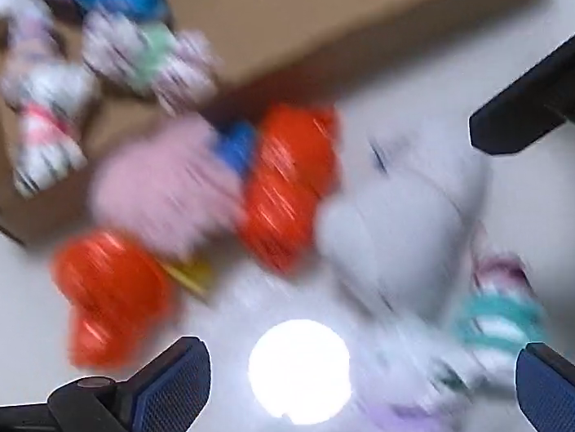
Grasp planning: width of the pink pompom located at column 162, row 188 (cm)? No need to be exact. 5
